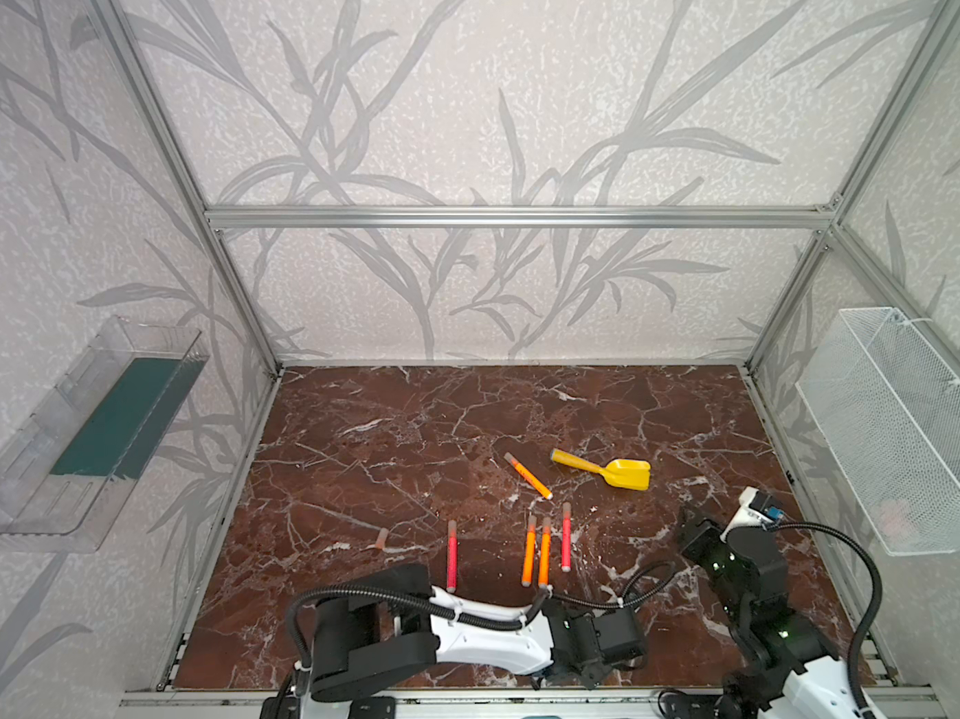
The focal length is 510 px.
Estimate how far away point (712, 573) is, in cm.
70.2
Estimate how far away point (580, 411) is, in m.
1.152
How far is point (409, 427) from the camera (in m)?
1.120
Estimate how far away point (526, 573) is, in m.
0.894
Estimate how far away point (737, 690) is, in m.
0.673
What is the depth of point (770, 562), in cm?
59.8
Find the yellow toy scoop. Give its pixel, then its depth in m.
(624, 473), 1.035 m
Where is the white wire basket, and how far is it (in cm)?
(925, 463), 64.6 cm
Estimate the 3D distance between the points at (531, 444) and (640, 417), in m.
0.261
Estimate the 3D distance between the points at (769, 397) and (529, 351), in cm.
59.4
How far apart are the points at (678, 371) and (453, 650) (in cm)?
96.4
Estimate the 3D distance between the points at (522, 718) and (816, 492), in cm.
76.2
